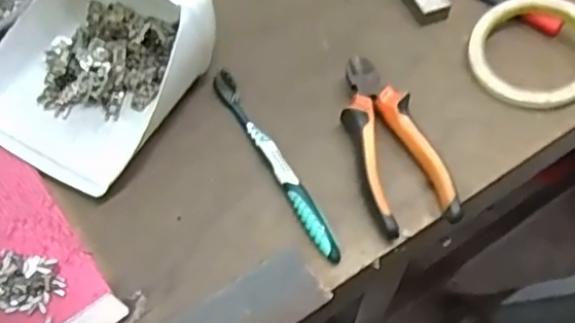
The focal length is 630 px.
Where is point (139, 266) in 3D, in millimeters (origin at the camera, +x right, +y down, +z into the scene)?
(-105, 75, 436)

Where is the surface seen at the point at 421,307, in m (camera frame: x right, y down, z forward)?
(0.210, 0.233, 1.023)

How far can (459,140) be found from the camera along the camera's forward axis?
0.504 metres

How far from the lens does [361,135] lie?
483 mm

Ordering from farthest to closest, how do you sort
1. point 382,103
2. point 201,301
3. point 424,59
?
point 424,59 → point 382,103 → point 201,301

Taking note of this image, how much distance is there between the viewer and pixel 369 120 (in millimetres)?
487

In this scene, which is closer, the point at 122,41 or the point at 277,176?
the point at 277,176

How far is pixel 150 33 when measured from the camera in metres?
0.528

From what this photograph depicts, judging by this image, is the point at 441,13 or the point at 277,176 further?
the point at 441,13

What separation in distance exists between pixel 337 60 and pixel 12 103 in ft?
0.890

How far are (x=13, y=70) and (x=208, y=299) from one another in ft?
0.822

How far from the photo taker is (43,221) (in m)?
0.449

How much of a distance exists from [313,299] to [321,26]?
25.3cm

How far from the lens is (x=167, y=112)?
477mm

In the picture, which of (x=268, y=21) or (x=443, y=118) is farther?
(x=268, y=21)

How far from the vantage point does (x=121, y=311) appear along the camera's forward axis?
1.379 feet

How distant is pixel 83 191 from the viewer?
455 millimetres

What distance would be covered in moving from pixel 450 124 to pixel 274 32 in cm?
16.8

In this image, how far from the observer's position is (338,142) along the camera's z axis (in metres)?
0.502

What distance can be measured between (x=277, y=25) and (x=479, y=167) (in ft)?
0.690

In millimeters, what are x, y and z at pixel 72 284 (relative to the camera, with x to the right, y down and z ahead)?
(-150, 86, 422)

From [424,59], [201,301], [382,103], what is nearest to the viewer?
[201,301]

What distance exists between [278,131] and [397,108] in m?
0.092
